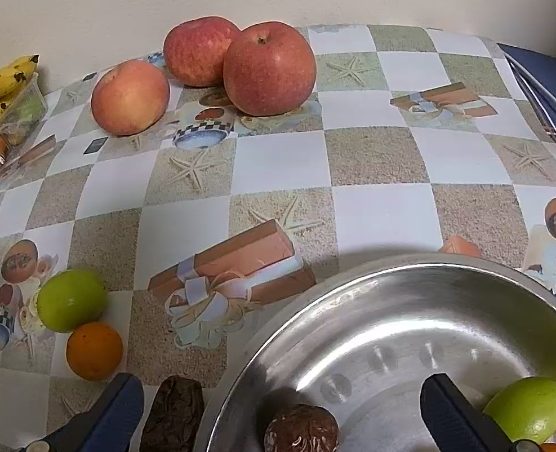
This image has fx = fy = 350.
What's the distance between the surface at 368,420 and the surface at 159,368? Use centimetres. 12.3 cm
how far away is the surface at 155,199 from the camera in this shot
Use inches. 9.5 in
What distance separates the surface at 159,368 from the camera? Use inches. 7.2 in
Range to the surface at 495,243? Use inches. 7.5 in
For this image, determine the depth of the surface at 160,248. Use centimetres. 22.1 cm
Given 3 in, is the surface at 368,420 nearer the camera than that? no
